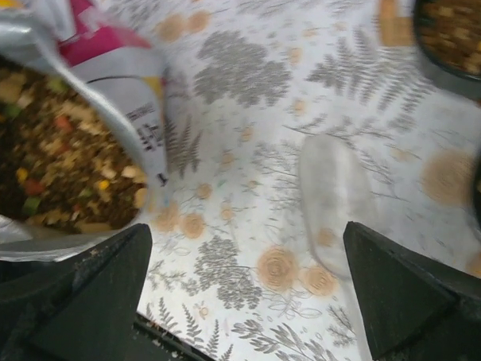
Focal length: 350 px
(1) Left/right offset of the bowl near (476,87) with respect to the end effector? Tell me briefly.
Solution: Maybe 16.7 centimetres to the right.
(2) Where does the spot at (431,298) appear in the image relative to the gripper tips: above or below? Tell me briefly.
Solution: The spot at (431,298) appears below the gripper tips in the image.
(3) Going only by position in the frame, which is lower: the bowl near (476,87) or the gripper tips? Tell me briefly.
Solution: In the frame, the gripper tips appear lower than the bowl near (476,87).
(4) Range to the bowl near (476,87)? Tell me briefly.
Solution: Depth: 24.9 centimetres.
